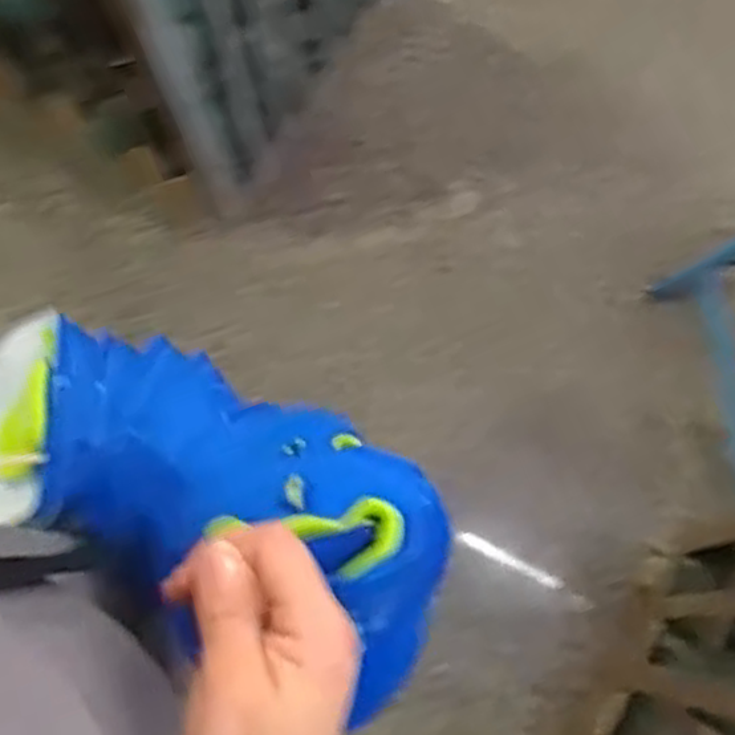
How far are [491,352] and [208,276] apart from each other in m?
0.46

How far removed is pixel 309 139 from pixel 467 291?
1.147ft

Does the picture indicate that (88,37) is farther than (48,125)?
No

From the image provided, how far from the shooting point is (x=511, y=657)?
4.321 feet

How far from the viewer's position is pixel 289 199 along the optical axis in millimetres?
1466

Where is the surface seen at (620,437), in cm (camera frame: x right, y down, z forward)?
(36.6, 9.0, 138.8)

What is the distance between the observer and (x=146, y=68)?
985 mm

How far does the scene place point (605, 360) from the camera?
142.3cm

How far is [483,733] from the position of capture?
1.31m

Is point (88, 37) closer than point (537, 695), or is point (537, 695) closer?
point (88, 37)

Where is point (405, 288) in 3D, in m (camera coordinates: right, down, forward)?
(0.060, -0.131, 1.461)

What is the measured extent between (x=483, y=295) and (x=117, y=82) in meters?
0.67

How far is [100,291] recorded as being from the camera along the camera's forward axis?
1.49m

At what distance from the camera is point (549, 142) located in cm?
147.4

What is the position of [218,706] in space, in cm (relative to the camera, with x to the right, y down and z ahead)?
(-5.2, 11.3, 34.8)

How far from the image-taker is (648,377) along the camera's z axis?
1397 millimetres

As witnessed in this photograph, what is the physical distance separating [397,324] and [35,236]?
639 millimetres

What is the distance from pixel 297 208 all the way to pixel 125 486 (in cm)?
82.2

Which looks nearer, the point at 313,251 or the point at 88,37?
the point at 88,37

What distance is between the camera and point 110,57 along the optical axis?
39.05 inches

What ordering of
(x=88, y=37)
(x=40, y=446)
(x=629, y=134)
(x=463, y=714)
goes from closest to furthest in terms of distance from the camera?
(x=40, y=446), (x=88, y=37), (x=463, y=714), (x=629, y=134)

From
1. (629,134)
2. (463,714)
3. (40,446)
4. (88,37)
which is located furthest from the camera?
(629,134)

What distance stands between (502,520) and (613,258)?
1.411 ft
